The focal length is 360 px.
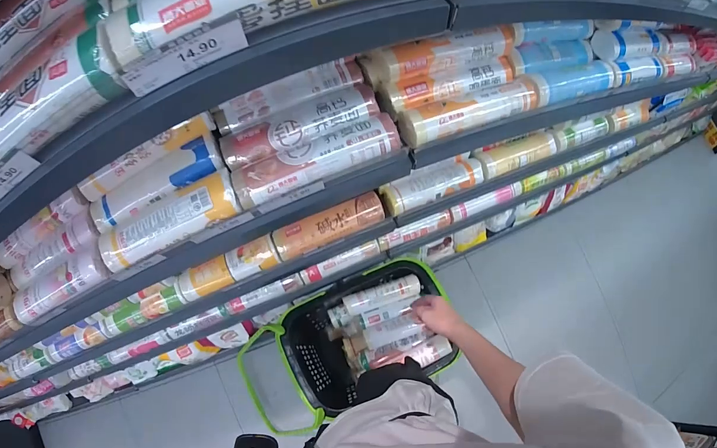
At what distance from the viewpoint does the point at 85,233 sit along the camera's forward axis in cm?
46.6

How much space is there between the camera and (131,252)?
45.2 cm

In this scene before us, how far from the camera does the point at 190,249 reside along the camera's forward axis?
0.513 m

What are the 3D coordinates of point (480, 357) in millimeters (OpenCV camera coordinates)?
(204, 219, 544)

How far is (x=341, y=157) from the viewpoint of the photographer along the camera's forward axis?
0.490m

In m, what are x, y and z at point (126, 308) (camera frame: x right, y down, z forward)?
(-0.548, 0.188, 0.703)

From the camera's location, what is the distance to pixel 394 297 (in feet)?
3.719

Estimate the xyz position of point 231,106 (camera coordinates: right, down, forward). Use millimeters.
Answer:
(-198, -187, 521)

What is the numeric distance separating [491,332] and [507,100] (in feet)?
4.067

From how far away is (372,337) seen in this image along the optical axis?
1.080 metres

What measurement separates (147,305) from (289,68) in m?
0.700

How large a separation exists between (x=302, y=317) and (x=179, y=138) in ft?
2.612

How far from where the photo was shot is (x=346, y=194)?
58.5 centimetres

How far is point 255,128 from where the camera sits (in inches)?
20.19

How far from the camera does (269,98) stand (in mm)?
531

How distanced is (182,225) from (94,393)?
54.71 inches

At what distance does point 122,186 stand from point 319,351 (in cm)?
105.9

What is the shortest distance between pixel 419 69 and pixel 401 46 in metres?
0.049

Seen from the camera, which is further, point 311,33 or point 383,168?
point 383,168
